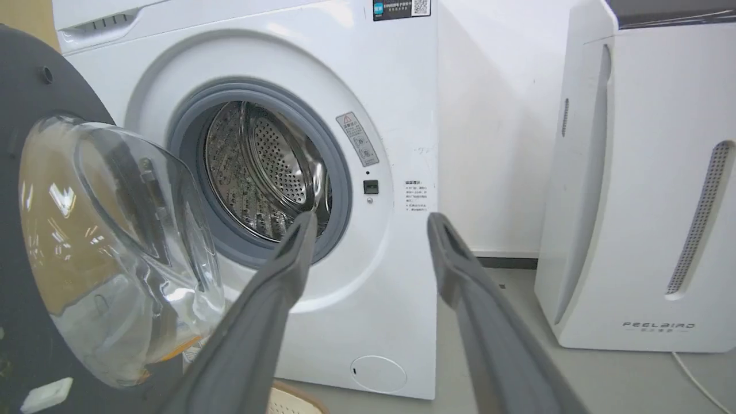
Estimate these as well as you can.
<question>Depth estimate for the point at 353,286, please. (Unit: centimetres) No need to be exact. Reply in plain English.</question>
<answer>It's roughly 50 cm from the lens.</answer>
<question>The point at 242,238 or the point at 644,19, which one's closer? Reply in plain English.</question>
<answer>It looks like the point at 644,19 is nearer.</answer>
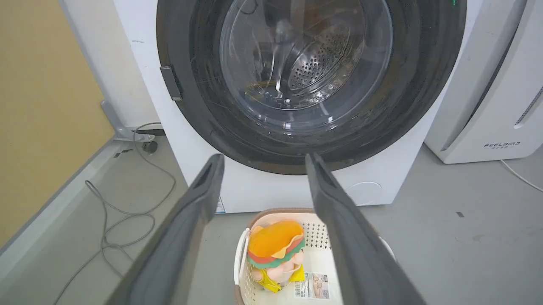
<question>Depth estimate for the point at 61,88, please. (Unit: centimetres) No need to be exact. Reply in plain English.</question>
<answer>It's roughly 73 cm from the lens.</answer>
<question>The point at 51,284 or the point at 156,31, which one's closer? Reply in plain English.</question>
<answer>It looks like the point at 156,31 is nearer.</answer>
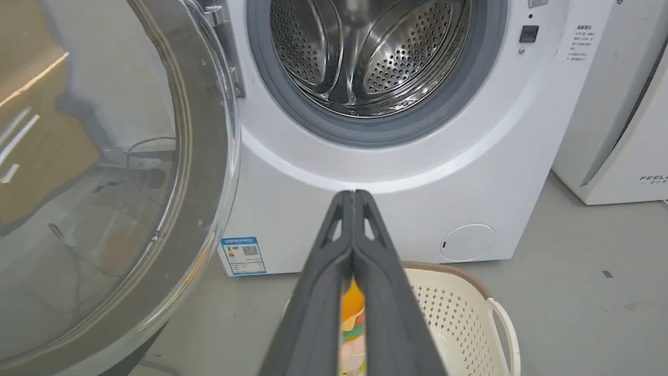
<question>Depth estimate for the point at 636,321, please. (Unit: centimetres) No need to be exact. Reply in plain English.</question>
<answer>It's roughly 54 cm from the lens.</answer>
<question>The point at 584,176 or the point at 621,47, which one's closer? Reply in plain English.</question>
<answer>It looks like the point at 621,47 is nearer.</answer>
